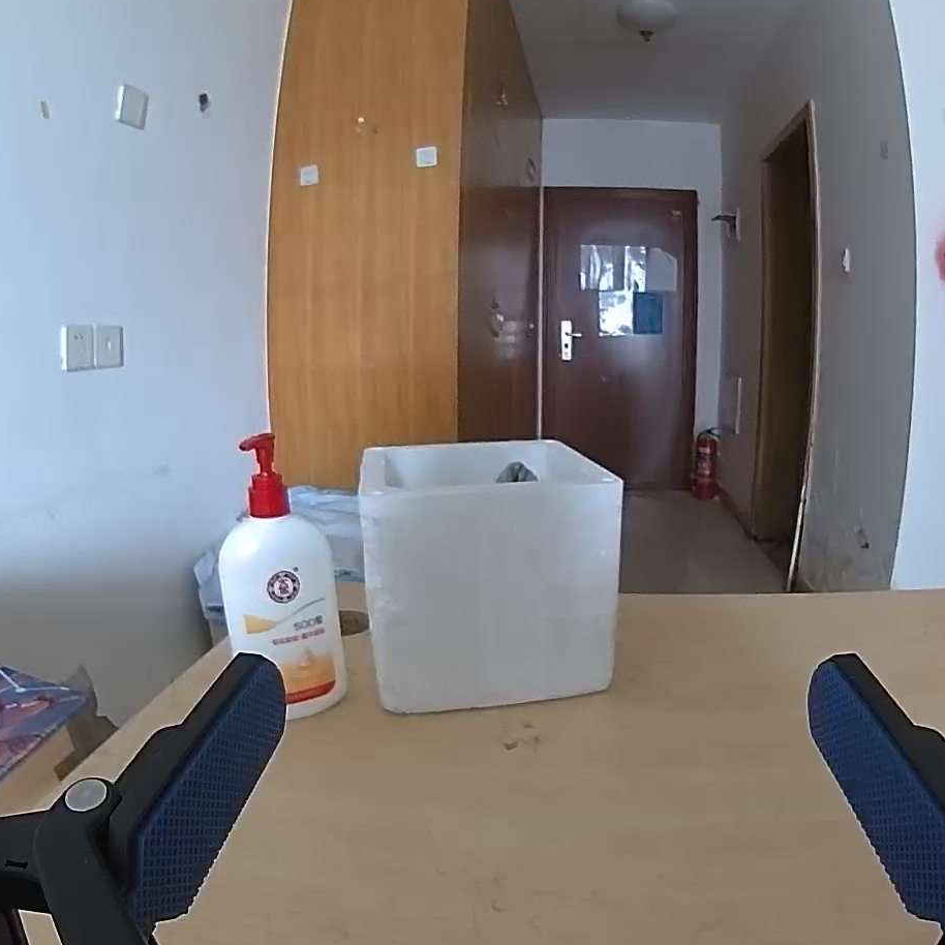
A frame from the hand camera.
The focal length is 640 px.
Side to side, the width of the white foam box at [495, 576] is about 6.5 in.
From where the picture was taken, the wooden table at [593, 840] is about 11.6 in away.
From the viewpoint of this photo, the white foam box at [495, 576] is 15.9 in away.
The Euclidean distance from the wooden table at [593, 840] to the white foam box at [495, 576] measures 6.9 in.
